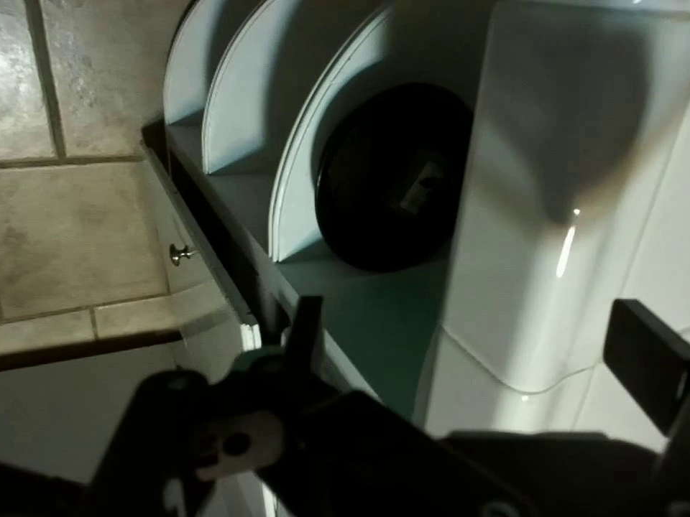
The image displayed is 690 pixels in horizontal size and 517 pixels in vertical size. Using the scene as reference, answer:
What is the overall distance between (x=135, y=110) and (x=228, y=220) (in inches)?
17.35

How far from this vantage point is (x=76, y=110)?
0.917m

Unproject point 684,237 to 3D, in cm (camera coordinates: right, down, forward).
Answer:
(15.4, -1.0, 23.4)

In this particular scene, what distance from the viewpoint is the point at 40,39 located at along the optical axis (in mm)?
853

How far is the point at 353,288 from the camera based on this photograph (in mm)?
491

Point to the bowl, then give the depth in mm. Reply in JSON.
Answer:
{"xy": [397, 179], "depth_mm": 503}

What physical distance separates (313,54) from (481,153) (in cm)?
54.4

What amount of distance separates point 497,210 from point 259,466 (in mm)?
146

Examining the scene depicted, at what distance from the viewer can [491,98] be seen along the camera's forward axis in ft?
0.688

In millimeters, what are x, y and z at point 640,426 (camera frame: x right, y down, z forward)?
(176, 100, 307)

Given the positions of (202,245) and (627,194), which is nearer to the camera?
(627,194)

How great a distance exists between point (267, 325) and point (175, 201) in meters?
0.287

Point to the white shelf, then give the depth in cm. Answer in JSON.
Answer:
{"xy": [296, 216], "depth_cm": 50.6}

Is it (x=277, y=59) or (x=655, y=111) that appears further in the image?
(x=277, y=59)

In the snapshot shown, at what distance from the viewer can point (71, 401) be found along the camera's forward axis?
0.971 m

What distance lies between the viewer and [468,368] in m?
0.253

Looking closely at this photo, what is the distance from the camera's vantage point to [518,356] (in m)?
0.223

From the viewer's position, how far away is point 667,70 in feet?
0.571

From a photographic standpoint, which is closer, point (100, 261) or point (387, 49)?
point (387, 49)
